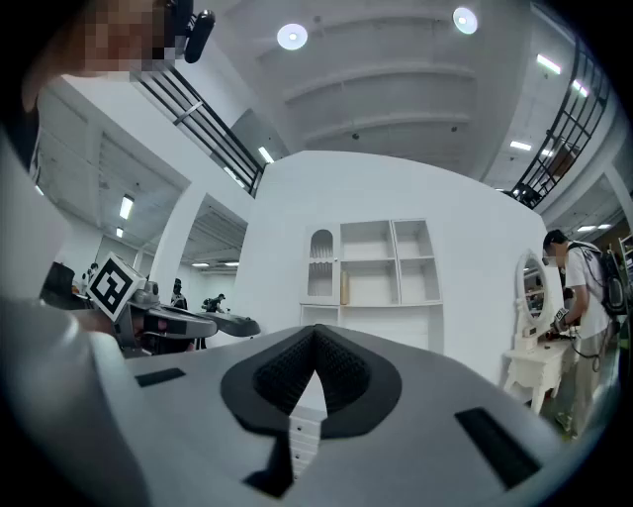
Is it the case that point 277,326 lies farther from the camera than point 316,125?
No.
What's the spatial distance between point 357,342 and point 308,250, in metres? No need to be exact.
Roughly 1.1 metres.
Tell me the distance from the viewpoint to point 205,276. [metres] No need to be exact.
Roughly 5.0 metres.
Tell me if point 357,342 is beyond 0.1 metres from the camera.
No.
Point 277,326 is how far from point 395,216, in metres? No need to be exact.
Roughly 1.6 metres.
